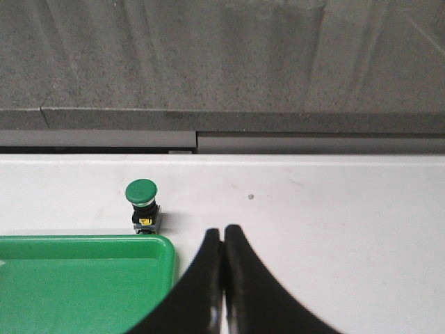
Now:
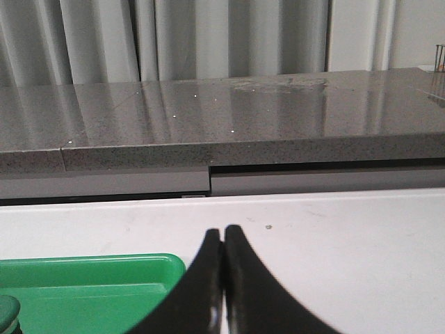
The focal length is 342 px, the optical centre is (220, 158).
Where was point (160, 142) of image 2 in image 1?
[146, 104]
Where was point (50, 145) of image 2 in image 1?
[28, 102]
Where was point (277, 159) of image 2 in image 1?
[265, 128]
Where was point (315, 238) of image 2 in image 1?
[291, 212]
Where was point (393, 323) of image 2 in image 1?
[346, 306]
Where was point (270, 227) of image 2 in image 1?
[252, 197]
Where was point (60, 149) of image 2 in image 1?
[39, 109]
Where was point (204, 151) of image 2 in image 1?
[191, 117]
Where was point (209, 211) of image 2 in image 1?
[195, 173]
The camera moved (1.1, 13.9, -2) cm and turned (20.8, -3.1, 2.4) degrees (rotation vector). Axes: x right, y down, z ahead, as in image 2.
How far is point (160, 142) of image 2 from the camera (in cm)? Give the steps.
In image 1: (146, 104)
Lens distortion: small
With the camera's turn undone = (146, 104) rotated by (-20.8, 3.1, -2.4) degrees = (165, 232)
Parallax in y = 232 - 142 = 90 px
Pixels from centre = 232 - 158 = 74 px
Depth = (focal length × move down - pixels from centre × move ahead) / parallax = (342 × 13.9 - 74 × (-2)) / 90 = (4753.8 - (-148)) / 90 = 4901.8 / 90 = 54.5 cm
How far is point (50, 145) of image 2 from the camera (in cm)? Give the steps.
In image 1: (28, 102)
Lens distortion: small
With the camera's turn undone = (28, 102) rotated by (-20.8, 3.1, -2.4) degrees = (50, 235)
Parallax in y = 235 - 145 = 90 px
Pixels from centre = 235 - 158 = 77 px
Depth = (focal length × move down - pixels from centre × move ahead) / parallax = (342 × 13.9 - 77 × (-2)) / 90 = (4753.8 - (-154)) / 90 = 4907.8 / 90 = 54.5 cm
